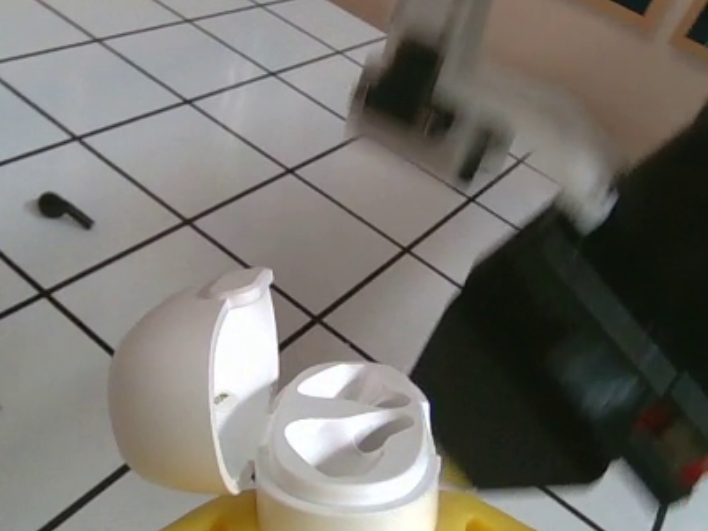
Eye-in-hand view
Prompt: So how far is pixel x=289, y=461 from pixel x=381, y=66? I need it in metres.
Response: 0.130 m

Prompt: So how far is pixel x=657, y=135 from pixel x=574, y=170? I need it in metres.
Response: 0.586 m

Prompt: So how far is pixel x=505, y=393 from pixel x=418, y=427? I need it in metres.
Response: 0.104 m

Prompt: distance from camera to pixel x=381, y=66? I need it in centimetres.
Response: 18.1 cm

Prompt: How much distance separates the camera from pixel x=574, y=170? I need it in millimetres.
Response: 166 mm

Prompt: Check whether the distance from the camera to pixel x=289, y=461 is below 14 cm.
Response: yes

